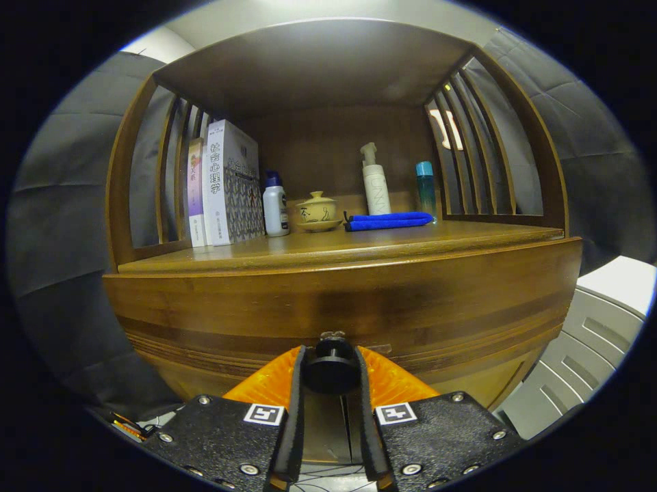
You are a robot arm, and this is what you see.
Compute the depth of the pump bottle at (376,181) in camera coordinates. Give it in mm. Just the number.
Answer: 417
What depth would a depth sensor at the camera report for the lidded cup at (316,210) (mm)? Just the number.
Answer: 390
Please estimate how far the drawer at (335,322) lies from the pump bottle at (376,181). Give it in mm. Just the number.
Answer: 351
